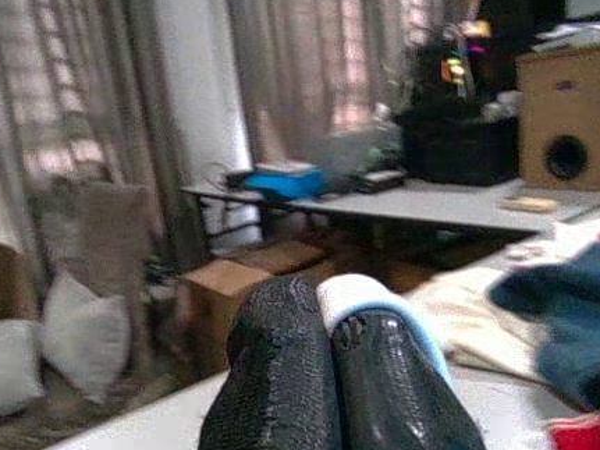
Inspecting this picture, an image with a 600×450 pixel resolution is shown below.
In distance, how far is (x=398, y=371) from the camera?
69 millimetres

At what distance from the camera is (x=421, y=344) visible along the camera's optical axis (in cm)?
7.7

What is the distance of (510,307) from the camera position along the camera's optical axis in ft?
2.421

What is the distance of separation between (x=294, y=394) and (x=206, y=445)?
0.43 inches

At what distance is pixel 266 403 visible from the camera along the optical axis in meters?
0.061

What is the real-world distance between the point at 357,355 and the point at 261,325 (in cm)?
1.3

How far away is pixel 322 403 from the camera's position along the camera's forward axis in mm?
63

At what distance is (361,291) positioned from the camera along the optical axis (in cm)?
8.7

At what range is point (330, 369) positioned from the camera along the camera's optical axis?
0.070 m

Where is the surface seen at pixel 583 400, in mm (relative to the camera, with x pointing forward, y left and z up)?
(513, -254, -158)

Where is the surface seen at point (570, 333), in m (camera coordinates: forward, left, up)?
(0.601, -0.281, -0.114)

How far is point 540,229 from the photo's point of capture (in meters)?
1.122

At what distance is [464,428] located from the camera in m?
0.066

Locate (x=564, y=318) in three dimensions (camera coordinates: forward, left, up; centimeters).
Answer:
(64.3, -29.4, -10.5)
